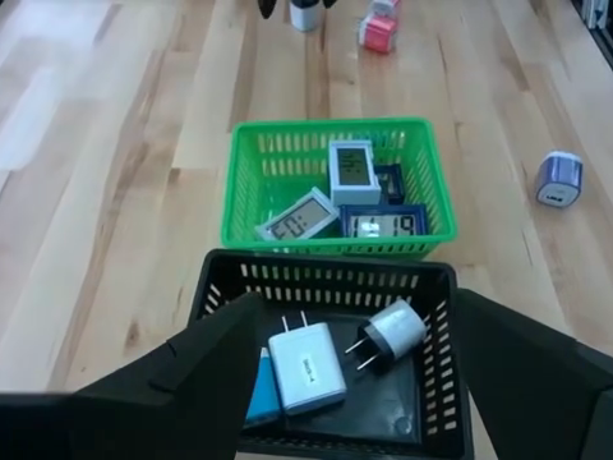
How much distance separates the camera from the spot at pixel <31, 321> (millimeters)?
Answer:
299
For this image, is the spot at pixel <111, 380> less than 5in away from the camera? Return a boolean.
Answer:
true
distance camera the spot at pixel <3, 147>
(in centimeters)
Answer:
39.5
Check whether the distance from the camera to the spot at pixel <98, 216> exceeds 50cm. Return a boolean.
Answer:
false
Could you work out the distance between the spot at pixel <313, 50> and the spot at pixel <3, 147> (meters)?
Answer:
0.324
